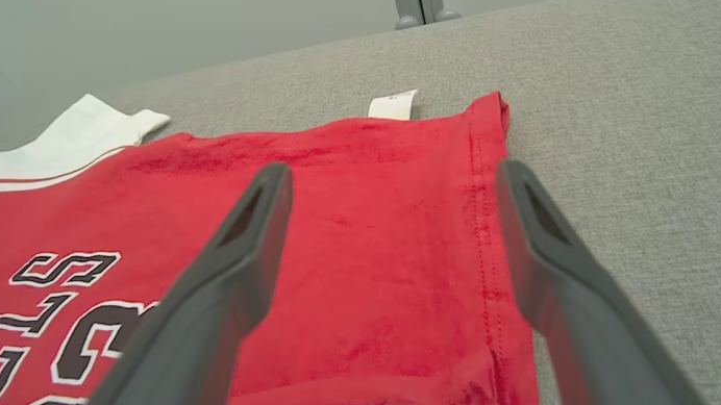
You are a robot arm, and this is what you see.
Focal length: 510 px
Prompt: The surface at (299, 224) is how far from the camera?
A) 6.3 centimetres
B) 3.0 centimetres
C) 13.2 centimetres
D) 27.8 centimetres
Response: D

Prompt: How far back from the lens is the surface at (651, 58)?
A) 57.4 centimetres
B) 105.7 centimetres
C) 16.9 centimetres
D) 31.2 centimetres
Response: D

Prompt: Camera distance of the surface at (193, 381)?
A) 6.9 centimetres
B) 14.9 centimetres
Response: A

Prompt: Between the surface at (299, 224) and the surface at (193, 381), what's the distance?
A) 57.0 centimetres
B) 21.0 centimetres
C) 34.6 centimetres
Response: B

Prompt: Tell me the distance from the camera to the surface at (178, 343).
A) 7.1 centimetres
B) 13.6 centimetres
Response: A

Prompt: Between the surface at (621, 173) and the surface at (651, 58), what's the distance?
A) 37.6 centimetres
B) 68.5 centimetres
C) 20.7 centimetres
D) 11.4 centimetres
Response: D

